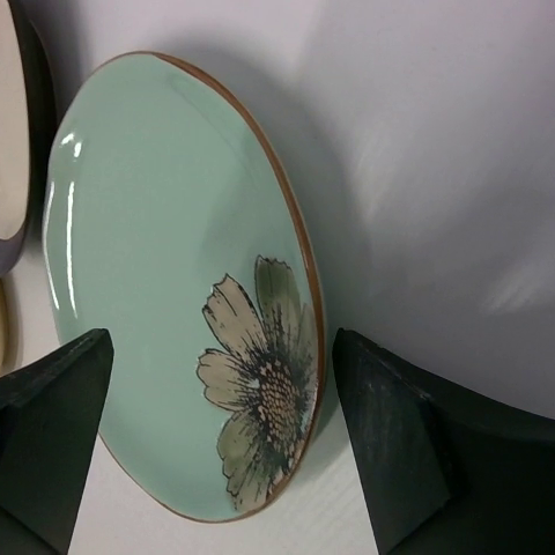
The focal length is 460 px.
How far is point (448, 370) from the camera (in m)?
0.124
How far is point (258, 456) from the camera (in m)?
0.165
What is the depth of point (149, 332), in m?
0.218
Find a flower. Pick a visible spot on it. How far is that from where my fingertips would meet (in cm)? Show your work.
Where the fingertips would meet: at (221, 339), depth ≈ 14.9 cm
Flower: at (263, 376), depth ≈ 16.1 cm
Forward = object depth − fingertip depth = 16.1 − 14.9 = 1.2 cm
Right of the fingertips ≈ 1.5 cm
Down from the fingertips ≈ 1.5 cm
Distance = √(forward² + right² + down²) = √(1.2² + 1.5² + 1.5²) = 2.4 cm
